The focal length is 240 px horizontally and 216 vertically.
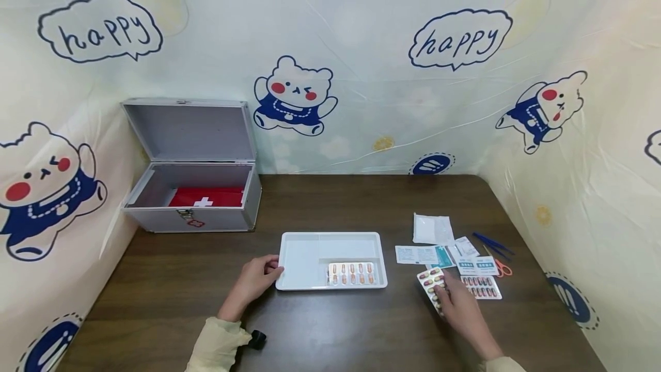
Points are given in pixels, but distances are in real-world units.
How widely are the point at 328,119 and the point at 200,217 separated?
397mm

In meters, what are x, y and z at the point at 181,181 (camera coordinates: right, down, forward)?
(-0.448, -0.012, 0.687)

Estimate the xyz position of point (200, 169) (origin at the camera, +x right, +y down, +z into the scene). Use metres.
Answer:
(-0.382, -0.048, 0.668)

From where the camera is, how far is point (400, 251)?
0.607m

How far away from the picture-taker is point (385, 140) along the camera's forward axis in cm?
67.0

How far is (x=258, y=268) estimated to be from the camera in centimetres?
47.5

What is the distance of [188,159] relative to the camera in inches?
25.03

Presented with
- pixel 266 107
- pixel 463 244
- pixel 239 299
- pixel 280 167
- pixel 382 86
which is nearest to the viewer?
pixel 239 299

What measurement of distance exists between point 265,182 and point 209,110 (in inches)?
11.21

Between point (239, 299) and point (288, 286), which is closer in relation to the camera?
point (239, 299)

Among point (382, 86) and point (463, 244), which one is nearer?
point (382, 86)

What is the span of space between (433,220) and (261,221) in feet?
1.543

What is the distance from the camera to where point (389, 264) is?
0.585 metres

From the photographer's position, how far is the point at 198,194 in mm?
671

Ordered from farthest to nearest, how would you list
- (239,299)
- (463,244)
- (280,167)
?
(280,167)
(463,244)
(239,299)

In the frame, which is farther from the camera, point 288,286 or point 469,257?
point 469,257

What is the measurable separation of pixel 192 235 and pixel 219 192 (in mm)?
143

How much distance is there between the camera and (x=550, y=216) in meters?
0.537

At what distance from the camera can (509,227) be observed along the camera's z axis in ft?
2.235

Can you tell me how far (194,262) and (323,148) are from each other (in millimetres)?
439

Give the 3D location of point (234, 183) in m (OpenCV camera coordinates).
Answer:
(-0.308, -0.008, 0.715)

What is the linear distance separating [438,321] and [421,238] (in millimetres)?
204

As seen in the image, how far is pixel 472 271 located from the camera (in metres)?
0.584
